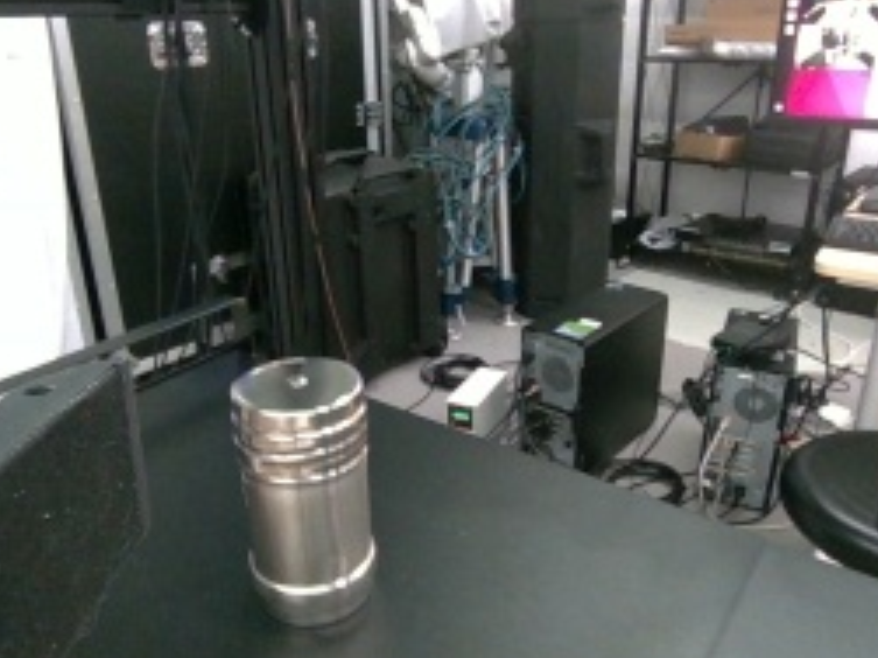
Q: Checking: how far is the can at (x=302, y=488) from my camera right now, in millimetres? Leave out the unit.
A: 227
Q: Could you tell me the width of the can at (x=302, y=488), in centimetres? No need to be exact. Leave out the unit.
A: 4
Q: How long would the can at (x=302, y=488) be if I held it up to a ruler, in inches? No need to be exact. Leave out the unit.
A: 3
